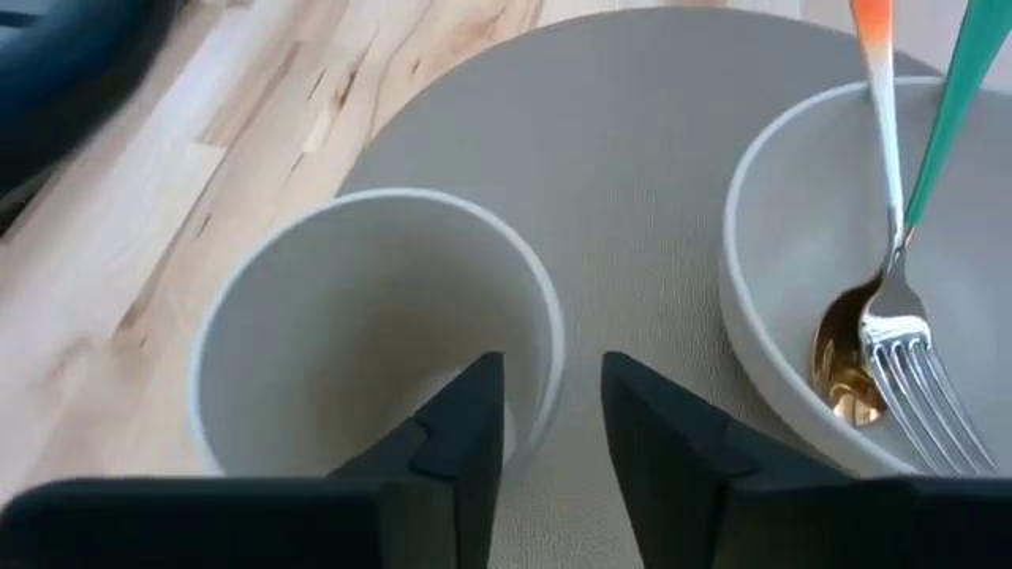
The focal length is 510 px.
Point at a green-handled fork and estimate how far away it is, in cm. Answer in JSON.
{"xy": [903, 372], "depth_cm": 19.9}
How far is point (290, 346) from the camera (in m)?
0.144
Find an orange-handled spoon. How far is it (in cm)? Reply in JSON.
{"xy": [873, 46], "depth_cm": 18.6}
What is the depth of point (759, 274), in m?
0.221
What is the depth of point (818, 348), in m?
0.205
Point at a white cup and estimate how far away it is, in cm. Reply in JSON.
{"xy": [364, 316], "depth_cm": 16.1}
